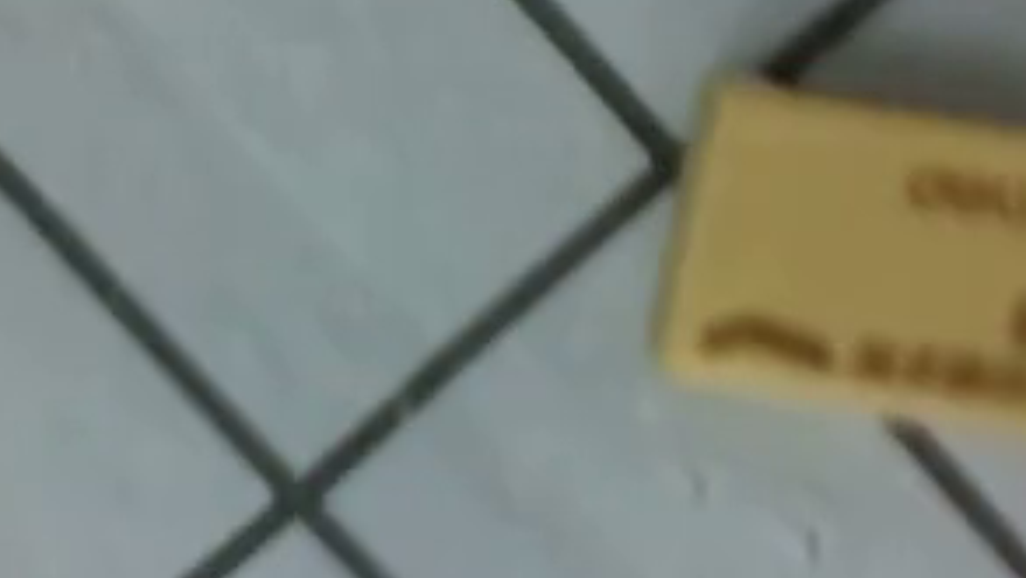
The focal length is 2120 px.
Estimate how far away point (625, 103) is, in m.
0.177
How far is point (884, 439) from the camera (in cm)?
18.2
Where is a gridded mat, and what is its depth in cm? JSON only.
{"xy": [75, 148], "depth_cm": 17.8}
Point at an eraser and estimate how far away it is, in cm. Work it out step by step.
Location: (905, 257)
Edge pixels: (882, 414), (936, 114)
Span in the image = √((936 − 882)² + (414 − 114)²) = 305 px
Physical span ≈ 2.5 cm
Depth = focal length × physical span / span in the image = 2120 × 2.5 / 305 = 17.4 cm
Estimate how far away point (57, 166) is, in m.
0.179
